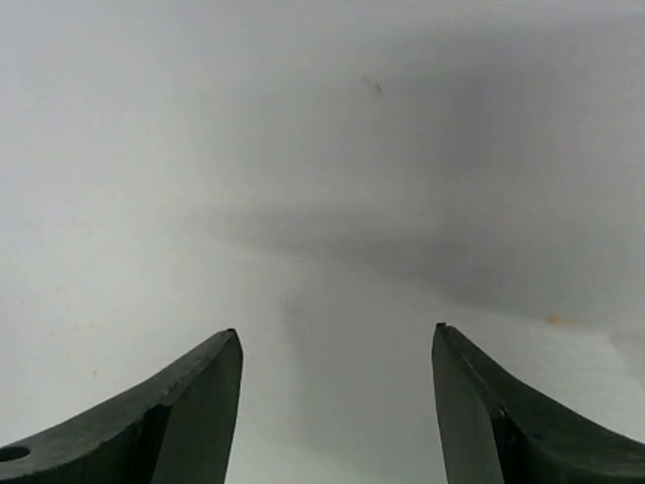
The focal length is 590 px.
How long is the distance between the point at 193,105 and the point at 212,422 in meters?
0.090

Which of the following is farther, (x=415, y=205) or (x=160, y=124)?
(x=160, y=124)

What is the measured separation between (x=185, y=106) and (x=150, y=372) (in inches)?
4.13

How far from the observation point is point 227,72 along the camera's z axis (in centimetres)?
16.0

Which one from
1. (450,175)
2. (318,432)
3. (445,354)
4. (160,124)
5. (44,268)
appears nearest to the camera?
(445,354)

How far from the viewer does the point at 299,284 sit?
17.9 centimetres

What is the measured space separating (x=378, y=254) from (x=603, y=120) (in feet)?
0.219

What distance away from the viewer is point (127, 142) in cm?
18.3

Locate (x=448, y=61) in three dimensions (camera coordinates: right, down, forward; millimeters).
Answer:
(29, -42, 137)

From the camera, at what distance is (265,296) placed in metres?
0.186

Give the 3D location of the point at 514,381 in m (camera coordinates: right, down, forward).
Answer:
(0.034, 0.025, 0.103)

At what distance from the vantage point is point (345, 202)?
16.2cm

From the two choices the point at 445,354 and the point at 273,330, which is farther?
the point at 273,330

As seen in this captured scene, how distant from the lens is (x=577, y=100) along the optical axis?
12.9cm

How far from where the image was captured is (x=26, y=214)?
0.213 m

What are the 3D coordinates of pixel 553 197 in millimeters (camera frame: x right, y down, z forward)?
(56, -11, 139)

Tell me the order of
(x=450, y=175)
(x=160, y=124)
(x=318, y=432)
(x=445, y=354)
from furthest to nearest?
1. (x=318, y=432)
2. (x=160, y=124)
3. (x=450, y=175)
4. (x=445, y=354)

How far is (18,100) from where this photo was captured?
0.193 meters

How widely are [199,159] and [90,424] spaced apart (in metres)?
0.101

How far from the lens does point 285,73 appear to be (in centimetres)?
15.4

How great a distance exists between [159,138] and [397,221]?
75 millimetres

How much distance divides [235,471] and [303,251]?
0.105 metres
